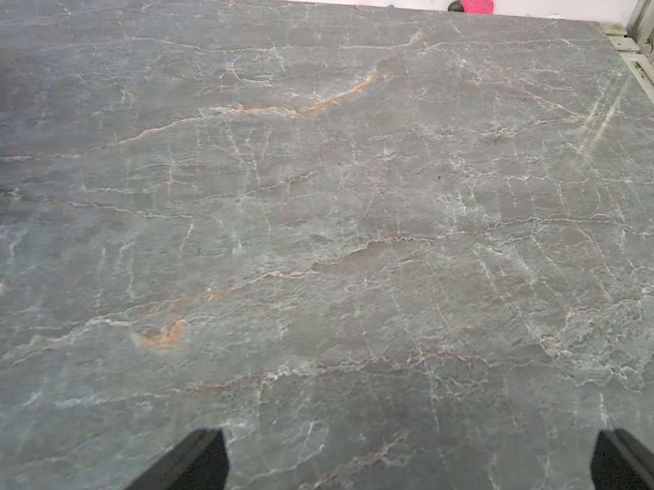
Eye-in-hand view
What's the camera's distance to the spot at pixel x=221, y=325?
Roughly 19.1 cm.
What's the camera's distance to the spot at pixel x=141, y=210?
Roughly 23.3 cm.
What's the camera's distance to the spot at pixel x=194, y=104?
Roughly 28.5 cm.
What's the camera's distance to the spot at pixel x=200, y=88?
Roughly 29.6 cm.
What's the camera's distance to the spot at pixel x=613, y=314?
Roughly 17.2 cm.
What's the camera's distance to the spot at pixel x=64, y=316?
Roughly 20.1 cm.
